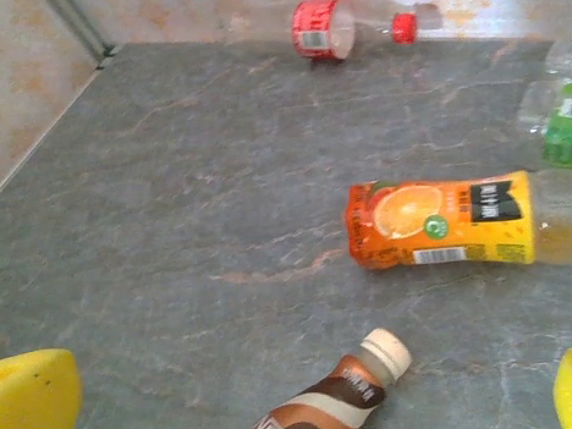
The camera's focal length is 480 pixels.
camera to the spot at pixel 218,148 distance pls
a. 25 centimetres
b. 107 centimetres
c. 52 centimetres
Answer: c. 52 centimetres
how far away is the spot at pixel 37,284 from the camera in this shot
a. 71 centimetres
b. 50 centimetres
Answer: b. 50 centimetres
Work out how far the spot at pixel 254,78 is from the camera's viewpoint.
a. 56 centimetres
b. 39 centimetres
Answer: a. 56 centimetres
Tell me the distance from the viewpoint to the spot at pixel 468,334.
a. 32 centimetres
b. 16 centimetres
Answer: a. 32 centimetres
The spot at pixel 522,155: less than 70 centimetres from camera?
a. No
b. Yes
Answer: b. Yes
